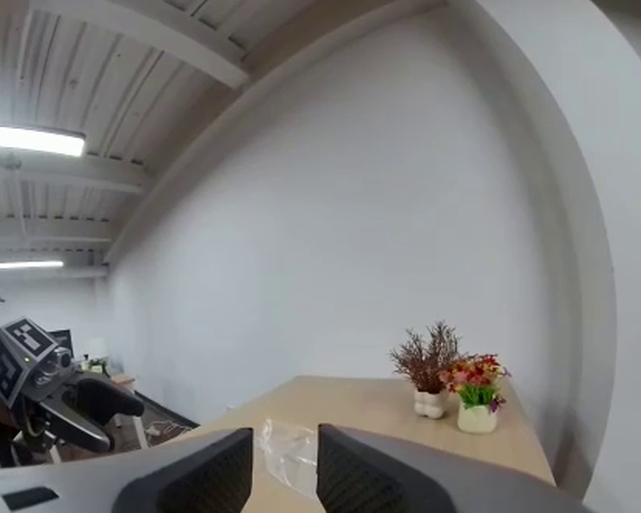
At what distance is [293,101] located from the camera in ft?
4.68

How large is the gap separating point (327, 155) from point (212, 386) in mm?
1822

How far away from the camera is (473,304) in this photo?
2.833 feet

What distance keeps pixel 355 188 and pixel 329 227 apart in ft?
0.76

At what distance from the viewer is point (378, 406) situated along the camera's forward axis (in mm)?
690

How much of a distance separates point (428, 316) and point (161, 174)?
2545 millimetres

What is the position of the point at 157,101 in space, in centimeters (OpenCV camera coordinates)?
(-132.7, -141.5, 160.4)

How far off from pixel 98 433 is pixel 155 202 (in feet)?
9.19

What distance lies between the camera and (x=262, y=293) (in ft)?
4.53

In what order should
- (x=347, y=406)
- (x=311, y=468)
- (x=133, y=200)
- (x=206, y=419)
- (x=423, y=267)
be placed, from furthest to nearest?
(x=133, y=200)
(x=206, y=419)
(x=423, y=267)
(x=347, y=406)
(x=311, y=468)

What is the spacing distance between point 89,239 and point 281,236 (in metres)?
3.45

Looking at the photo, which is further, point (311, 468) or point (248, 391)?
point (248, 391)

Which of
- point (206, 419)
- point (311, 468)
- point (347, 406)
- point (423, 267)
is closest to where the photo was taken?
point (311, 468)

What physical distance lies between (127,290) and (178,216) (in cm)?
171.7

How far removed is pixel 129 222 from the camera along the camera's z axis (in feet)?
8.18

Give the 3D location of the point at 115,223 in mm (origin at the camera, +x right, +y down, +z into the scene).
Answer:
(-3117, -651, 2846)

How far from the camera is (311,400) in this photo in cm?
80.4

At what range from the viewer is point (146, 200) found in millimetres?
2241

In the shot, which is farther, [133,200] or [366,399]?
[133,200]

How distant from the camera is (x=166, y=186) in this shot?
214.3 cm

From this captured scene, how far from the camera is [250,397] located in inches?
52.65

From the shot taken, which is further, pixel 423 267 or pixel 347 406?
pixel 423 267

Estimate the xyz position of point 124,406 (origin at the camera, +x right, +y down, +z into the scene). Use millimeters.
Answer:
(-251, 185, 195)
